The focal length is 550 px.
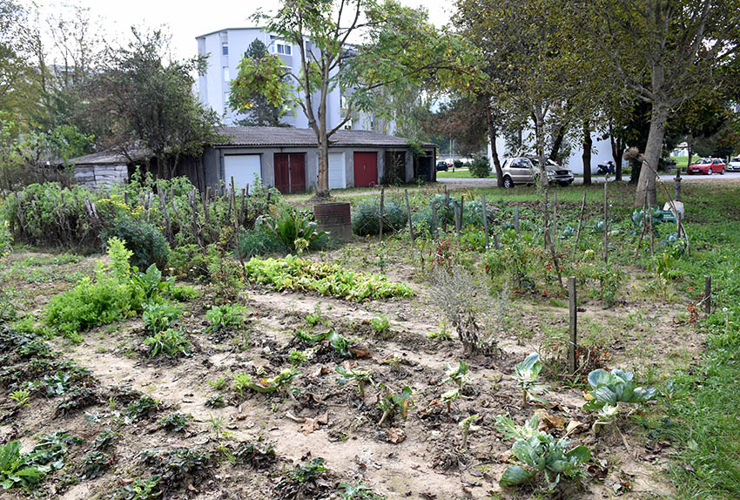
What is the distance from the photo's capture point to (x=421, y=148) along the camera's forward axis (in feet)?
105

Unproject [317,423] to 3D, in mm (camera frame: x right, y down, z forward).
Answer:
(-335, 1104, 3502)

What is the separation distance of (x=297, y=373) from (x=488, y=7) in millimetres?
15918

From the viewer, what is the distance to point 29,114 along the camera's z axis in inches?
1278

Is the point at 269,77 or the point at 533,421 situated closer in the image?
the point at 533,421

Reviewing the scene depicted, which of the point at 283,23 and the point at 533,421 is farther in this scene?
the point at 283,23

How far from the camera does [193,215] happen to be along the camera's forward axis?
8.95 m

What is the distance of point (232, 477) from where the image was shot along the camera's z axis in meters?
2.91

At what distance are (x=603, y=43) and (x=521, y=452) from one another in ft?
42.7

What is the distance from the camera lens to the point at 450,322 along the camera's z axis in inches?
209

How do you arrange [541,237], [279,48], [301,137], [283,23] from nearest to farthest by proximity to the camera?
1. [541,237]
2. [283,23]
3. [301,137]
4. [279,48]

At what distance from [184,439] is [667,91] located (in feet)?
45.4

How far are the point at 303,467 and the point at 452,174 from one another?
4642 centimetres

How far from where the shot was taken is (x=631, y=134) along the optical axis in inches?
829

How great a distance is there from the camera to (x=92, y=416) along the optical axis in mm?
3574

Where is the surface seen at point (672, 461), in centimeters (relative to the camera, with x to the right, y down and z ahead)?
(163, 114, 296)

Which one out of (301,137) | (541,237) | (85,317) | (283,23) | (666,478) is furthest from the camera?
(301,137)

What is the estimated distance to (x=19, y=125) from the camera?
3022cm

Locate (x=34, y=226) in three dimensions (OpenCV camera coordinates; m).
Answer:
(-6.61, -0.45, 10.85)

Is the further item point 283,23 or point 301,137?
point 301,137

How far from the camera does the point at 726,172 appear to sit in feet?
118

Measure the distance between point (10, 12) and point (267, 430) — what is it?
116ft

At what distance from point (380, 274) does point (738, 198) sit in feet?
47.2
